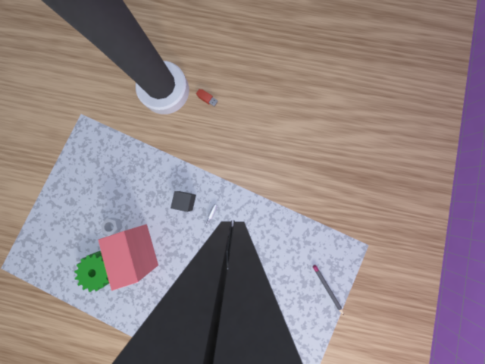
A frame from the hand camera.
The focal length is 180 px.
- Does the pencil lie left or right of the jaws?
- Right
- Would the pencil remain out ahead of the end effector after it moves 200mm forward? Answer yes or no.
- No
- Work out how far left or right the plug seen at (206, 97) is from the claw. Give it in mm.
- Left 62mm
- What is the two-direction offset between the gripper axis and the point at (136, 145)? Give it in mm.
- Left 191mm and up 28mm
